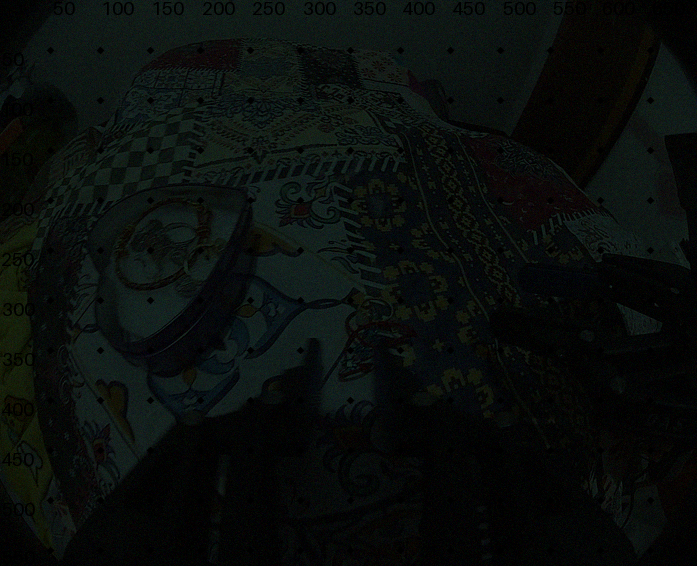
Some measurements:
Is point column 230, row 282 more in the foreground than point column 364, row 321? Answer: Yes
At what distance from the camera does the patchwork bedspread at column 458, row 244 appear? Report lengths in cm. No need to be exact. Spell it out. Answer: Eighteen centimetres
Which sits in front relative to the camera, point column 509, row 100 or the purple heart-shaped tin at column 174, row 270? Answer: The purple heart-shaped tin at column 174, row 270
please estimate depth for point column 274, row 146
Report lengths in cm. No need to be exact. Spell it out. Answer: Eighteen centimetres
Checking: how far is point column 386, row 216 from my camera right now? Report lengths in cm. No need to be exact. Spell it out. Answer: Eighteen centimetres
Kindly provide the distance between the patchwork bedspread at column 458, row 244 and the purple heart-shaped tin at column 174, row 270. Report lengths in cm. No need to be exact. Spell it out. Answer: Eighteen centimetres
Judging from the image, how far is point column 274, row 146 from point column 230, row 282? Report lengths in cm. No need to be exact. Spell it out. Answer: Twelve centimetres
